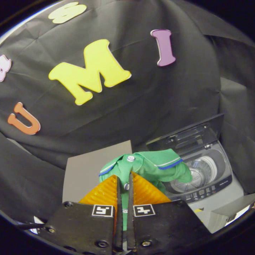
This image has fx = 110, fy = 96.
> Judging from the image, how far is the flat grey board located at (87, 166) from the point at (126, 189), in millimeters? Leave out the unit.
388
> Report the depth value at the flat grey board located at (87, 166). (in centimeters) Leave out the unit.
44.8
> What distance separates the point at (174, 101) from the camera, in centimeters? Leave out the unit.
76.4
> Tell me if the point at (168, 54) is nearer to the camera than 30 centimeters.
No.
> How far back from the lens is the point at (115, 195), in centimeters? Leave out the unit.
8.8
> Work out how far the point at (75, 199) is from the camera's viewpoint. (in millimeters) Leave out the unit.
346
